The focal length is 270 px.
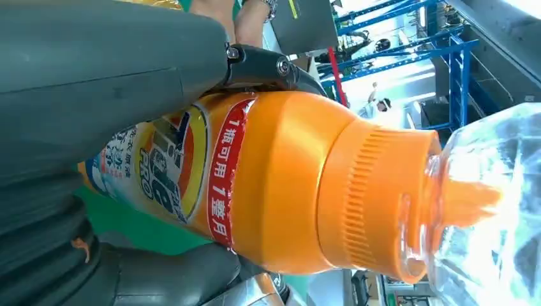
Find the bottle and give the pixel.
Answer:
(274, 185)

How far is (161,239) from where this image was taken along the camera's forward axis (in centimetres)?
34.5
